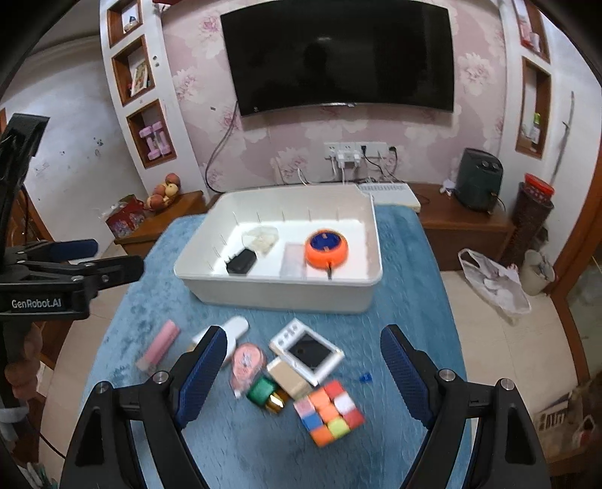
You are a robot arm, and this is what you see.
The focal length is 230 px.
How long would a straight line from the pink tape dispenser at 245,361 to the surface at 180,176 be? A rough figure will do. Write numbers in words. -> One thousand two hundred sixty-seven millimetres.
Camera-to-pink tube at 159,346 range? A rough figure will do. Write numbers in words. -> Three hundred two millimetres.
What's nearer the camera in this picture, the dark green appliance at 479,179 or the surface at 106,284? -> The surface at 106,284.
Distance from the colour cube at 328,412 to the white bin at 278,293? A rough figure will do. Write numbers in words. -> One hundred sixty-seven millimetres.
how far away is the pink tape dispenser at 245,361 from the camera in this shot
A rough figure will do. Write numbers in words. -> Two hundred eighty-three millimetres.
